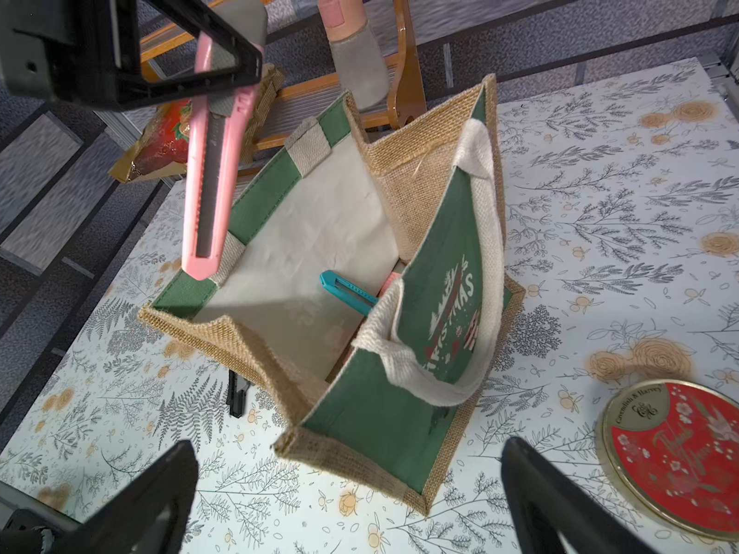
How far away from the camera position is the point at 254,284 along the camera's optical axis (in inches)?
10.48

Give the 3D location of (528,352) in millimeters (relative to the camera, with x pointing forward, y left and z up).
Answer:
(350, -170, -77)

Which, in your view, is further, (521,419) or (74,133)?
(74,133)

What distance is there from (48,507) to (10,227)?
506mm

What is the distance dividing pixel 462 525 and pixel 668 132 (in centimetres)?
52.5

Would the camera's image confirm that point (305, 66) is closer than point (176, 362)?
No

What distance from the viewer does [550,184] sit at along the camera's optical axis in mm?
457

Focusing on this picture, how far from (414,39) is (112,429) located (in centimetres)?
69.7

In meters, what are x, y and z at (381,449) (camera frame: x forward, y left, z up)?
(0.207, -0.007, -0.108)

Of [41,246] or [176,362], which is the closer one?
[176,362]

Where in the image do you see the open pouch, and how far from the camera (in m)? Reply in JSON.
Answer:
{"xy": [377, 431], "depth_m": 0.190}

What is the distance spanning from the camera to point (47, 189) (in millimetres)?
627

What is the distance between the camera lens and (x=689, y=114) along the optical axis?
1.484 feet

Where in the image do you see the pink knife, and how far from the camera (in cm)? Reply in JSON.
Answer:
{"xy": [212, 182], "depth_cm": 18.8}

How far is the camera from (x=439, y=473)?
0.308 meters

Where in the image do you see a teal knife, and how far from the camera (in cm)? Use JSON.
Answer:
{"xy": [346, 290], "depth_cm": 33.7}

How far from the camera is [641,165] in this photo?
0.433 m

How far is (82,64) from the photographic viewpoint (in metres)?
0.120

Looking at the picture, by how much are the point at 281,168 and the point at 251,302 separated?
0.114m

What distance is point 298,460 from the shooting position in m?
0.127
